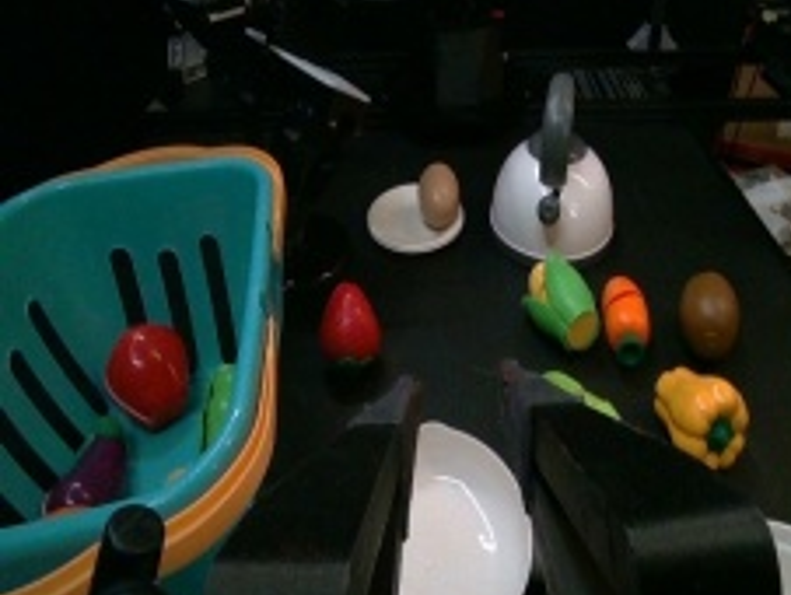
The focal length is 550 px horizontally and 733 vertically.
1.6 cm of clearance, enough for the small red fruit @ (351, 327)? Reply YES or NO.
NO

